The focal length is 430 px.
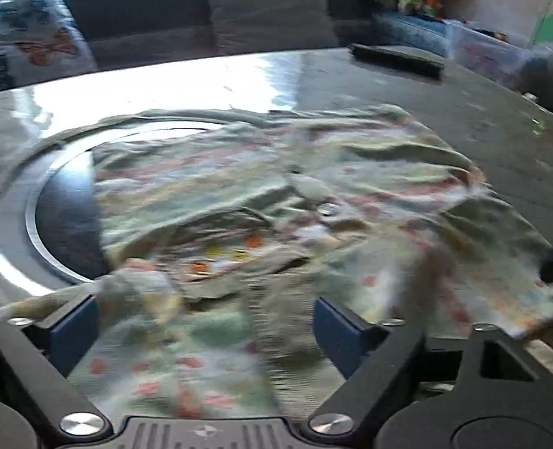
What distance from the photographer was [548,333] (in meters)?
0.217

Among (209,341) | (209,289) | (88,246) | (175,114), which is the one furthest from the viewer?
(175,114)

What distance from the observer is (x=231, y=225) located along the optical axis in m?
0.293

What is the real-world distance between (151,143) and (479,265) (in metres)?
0.301

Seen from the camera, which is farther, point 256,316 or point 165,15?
point 165,15

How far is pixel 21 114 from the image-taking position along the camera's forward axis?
1.444 ft

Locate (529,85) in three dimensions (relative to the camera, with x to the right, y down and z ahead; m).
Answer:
(1.019, -0.513, 1.403)

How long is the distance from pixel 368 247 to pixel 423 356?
16.0 cm

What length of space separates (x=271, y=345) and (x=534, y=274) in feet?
0.648

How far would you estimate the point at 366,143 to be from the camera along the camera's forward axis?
40.2 cm

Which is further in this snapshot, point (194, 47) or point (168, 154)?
point (194, 47)

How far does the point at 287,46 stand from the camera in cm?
184.9

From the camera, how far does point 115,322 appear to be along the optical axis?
20.9cm

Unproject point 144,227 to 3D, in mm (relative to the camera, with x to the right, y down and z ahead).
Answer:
(-91, 3, 285)

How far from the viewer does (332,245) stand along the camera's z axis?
27.3cm

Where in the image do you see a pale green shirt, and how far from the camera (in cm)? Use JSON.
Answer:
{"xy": [262, 208], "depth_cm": 31.7}

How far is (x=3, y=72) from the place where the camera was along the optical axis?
1233 millimetres

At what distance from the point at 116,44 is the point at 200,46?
15.36 inches
